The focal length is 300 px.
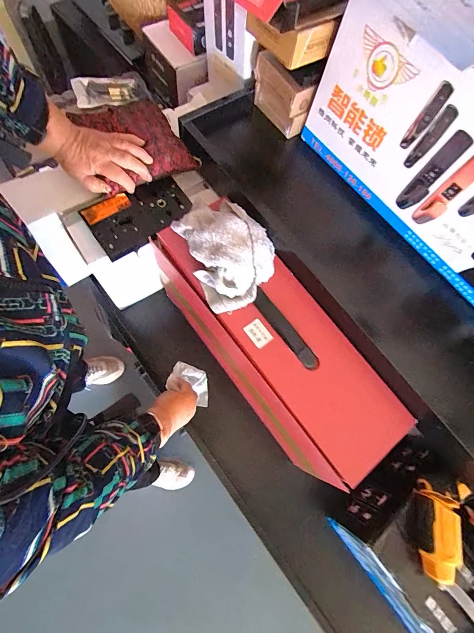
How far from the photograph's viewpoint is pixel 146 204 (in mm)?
540

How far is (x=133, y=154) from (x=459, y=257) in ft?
1.821

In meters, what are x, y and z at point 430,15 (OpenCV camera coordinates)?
(0.227, -0.351, 0.354)

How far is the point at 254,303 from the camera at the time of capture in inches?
19.24

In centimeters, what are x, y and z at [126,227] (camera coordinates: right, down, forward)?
(-19.0, -15.3, 52.0)

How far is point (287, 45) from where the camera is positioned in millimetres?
433

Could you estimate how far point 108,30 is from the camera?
3.610 feet

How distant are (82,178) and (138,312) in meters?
0.325

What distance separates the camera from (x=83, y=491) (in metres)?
0.314

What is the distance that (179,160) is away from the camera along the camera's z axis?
1.762 feet

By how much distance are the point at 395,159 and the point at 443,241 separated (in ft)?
0.493

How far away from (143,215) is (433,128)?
0.452 metres

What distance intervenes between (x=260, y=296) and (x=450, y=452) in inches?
19.04

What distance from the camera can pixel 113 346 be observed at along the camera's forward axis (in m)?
1.214

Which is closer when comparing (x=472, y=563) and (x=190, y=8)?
(x=472, y=563)

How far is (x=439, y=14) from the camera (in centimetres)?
35.7

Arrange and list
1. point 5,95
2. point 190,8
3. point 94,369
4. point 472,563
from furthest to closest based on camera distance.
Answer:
point 94,369 > point 190,8 > point 472,563 > point 5,95

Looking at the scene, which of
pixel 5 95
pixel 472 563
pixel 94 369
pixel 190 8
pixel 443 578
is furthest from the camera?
pixel 94 369

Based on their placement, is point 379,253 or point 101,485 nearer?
point 101,485

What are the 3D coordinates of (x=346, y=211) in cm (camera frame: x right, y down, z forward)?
(22.1, -21.1, 60.9)

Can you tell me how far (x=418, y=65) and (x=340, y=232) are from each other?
29.6 centimetres

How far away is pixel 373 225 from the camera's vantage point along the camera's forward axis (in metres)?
0.587

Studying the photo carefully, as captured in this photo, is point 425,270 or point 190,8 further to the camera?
point 190,8
